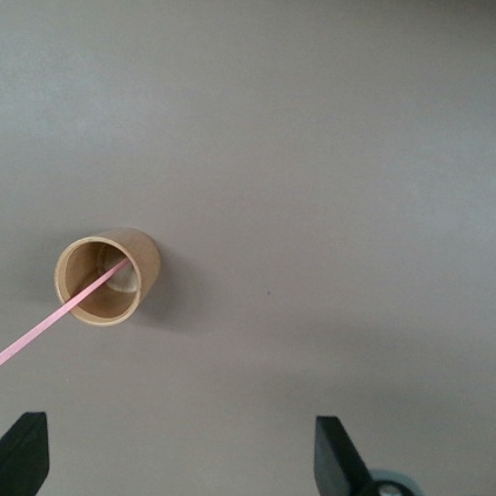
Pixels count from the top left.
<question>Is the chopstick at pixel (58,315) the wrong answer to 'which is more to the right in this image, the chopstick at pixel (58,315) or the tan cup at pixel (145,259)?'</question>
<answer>yes</answer>
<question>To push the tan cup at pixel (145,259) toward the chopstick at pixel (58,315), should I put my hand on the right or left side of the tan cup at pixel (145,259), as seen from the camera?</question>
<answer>right</answer>
